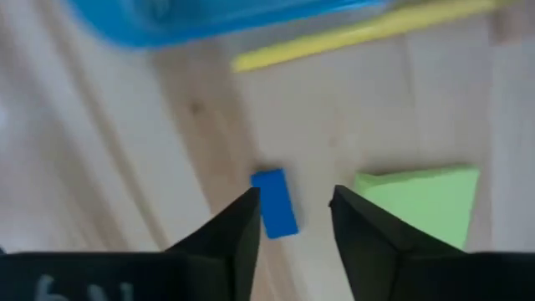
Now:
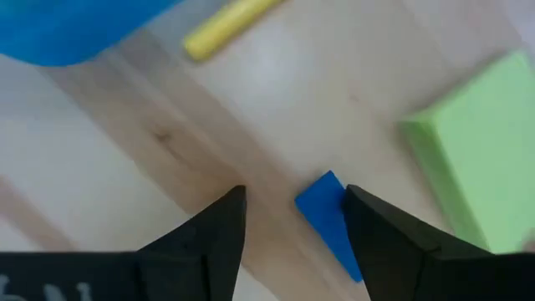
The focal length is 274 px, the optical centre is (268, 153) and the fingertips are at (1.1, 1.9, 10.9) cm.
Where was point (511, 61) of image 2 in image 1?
[465, 174]
